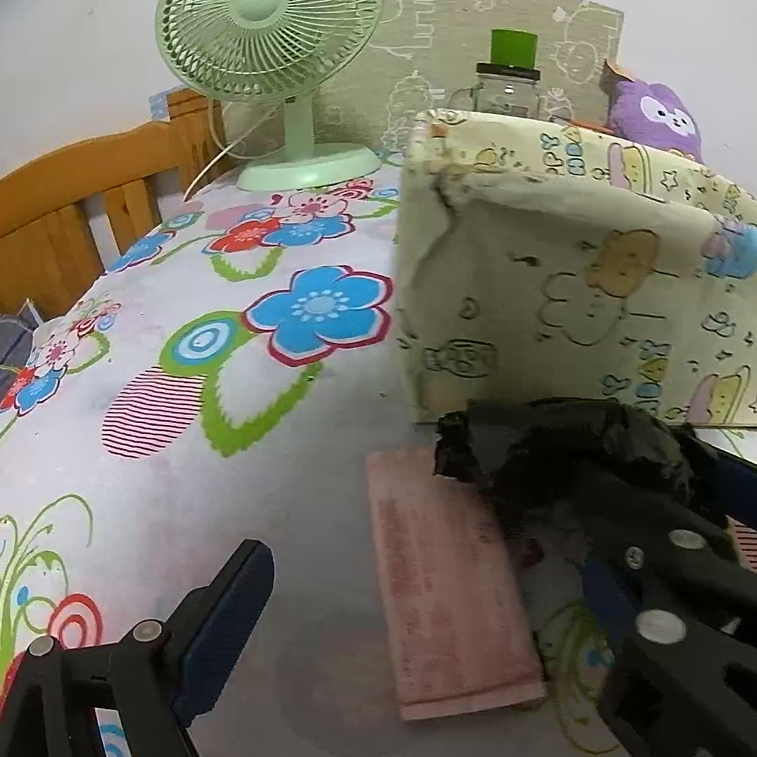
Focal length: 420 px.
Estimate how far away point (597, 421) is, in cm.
10.7
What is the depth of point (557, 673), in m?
0.105
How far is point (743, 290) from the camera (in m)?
0.107
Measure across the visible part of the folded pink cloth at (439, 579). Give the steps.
Actual span ≈ 4.0 cm
Opposite edges: (379, 589), (512, 568)
Apparent span = √((512 - 379)² + (589 - 568)²) = 135 px
